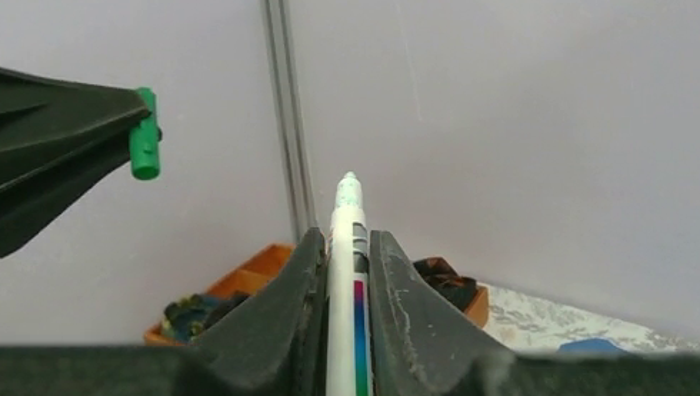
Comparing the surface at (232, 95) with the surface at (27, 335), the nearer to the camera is the surface at (27, 335).
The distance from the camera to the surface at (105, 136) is 23 centimeters.
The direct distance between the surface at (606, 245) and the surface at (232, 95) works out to 54 centimeters.
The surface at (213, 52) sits 84 centimeters from the camera.
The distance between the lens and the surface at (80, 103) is 23 centimeters.
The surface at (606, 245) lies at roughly 75 centimeters from the camera.
